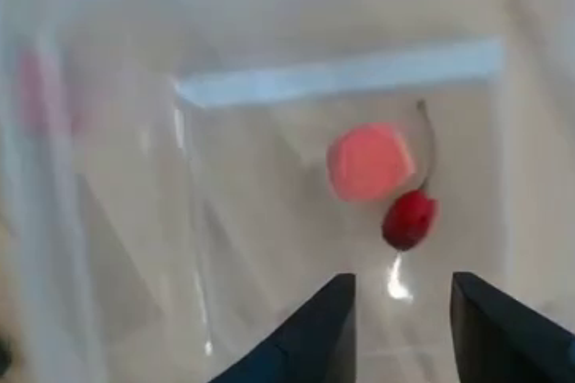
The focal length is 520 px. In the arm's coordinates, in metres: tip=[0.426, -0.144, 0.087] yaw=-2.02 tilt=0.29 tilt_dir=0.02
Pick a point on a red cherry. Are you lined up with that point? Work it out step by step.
Red cherry: at (409, 218)
Where the gripper would land: (418, 238)
Gap right in the picture: about -0.003 m
Gap up in the picture: about 0.007 m
Picture right, in the arm's axes = (cos(yaw), sin(yaw)) = (cos(-2.02), sin(-2.02)) = (-0.434, -0.901)
Picture up, in the arm's axes = (-sin(yaw), cos(yaw)) = (0.901, -0.434)
Move = gap right * picture right + gap up * picture up = -0.003 * (-0.434, -0.901) + 0.007 * (0.901, -0.434) = (0.008, 0.000) m
Target = tip + move = (0.426, -0.144) + (0.008, 0.000) = (0.434, -0.144) m
Distance to move = sqrt(0.008^2 + 0.000^2) = 0.008 m
Lined up (within 0.02 m)? 0.008 < 0.02, so yes
